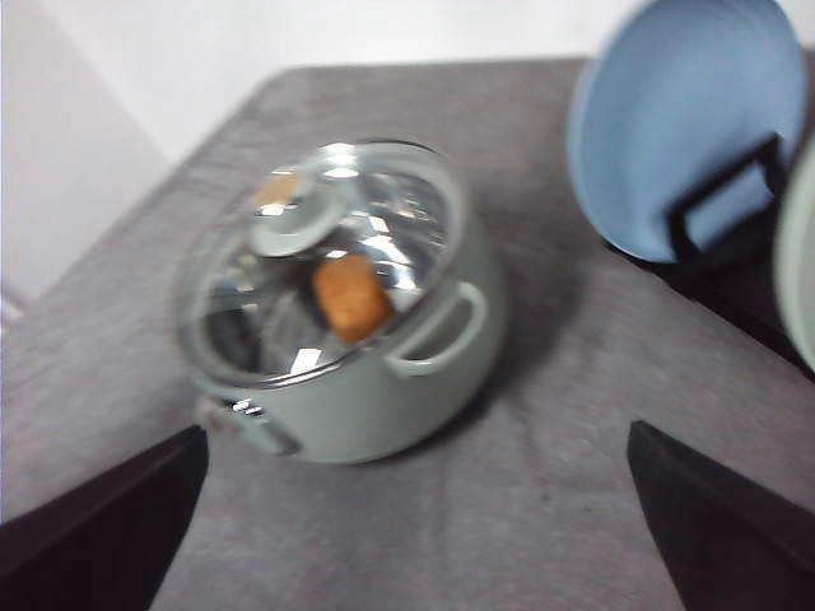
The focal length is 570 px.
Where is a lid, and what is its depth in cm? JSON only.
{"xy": [318, 264], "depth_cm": 51.7}
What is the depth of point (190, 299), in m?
0.45
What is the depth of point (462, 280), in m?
0.38
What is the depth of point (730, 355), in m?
0.41
